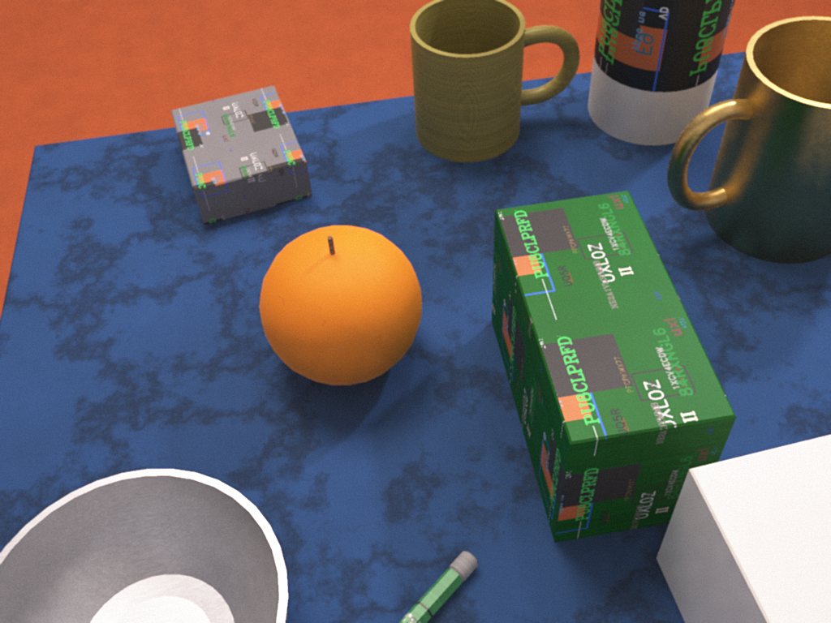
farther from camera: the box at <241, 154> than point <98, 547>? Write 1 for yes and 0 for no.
1
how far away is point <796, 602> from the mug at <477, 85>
About 0.329 m apart.
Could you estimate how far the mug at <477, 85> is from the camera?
0.511 m, roughly.
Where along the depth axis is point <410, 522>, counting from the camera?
0.396 m, roughly.
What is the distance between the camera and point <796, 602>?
It's 0.288 m away.
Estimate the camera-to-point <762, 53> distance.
Depth: 0.464 m.
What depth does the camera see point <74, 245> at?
0.522 m, roughly.
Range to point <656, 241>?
Looks like 0.502 m.
